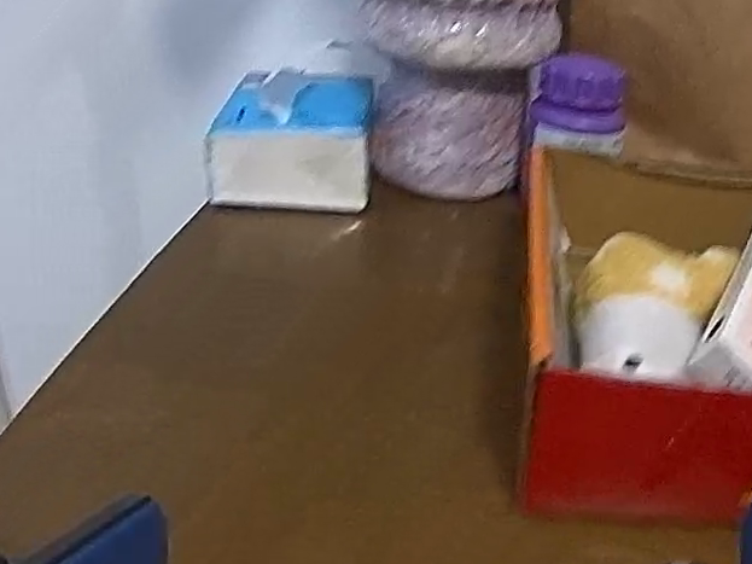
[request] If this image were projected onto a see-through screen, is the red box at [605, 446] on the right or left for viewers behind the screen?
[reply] Left.
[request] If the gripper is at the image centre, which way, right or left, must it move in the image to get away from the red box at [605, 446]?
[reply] Left.
